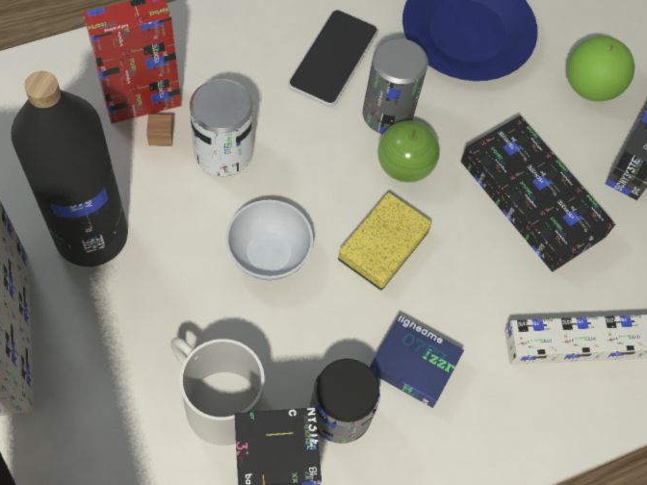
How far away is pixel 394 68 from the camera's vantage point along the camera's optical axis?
114.4 centimetres

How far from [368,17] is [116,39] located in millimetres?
387

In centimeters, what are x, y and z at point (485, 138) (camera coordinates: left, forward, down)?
(-20.1, 121.0, -13.0)

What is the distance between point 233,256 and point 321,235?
4.80 inches

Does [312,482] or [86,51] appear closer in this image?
[312,482]

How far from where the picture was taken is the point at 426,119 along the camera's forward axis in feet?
4.139

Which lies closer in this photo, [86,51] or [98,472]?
[98,472]

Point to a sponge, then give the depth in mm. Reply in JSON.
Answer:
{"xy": [384, 241], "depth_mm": 1152}

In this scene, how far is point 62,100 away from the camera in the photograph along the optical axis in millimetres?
899

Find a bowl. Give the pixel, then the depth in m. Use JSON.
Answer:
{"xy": [269, 240], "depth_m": 1.168}

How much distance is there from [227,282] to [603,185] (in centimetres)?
49.1

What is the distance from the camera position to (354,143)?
1.239 m

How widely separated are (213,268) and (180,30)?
1.151ft

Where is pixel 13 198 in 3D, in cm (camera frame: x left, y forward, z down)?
(37.6, 117.2, -5.3)

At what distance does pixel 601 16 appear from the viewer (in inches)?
53.30

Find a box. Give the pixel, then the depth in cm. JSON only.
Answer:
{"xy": [536, 192], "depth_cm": 118.1}

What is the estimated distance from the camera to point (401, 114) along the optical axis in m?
1.203

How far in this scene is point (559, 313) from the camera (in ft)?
3.799

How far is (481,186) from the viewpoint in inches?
48.08
